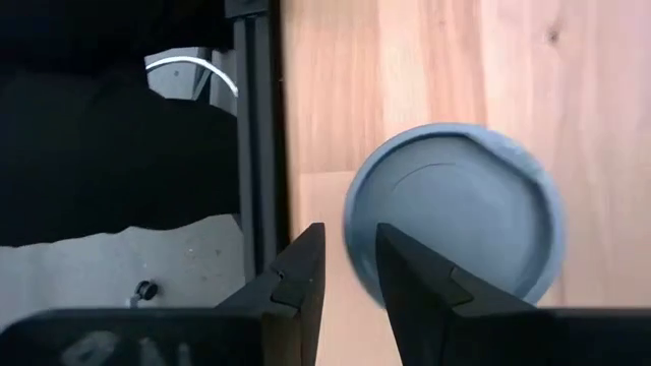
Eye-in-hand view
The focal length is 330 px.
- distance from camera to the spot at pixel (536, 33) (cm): 14.3
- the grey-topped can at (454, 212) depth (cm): 10.3
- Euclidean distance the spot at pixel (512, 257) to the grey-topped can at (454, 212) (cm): 2.1
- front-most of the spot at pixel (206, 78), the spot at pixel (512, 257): spot at pixel (512, 257)
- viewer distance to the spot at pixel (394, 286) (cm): 9.0
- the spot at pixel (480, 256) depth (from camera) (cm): 10.1
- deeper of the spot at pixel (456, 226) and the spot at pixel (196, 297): spot at pixel (196, 297)
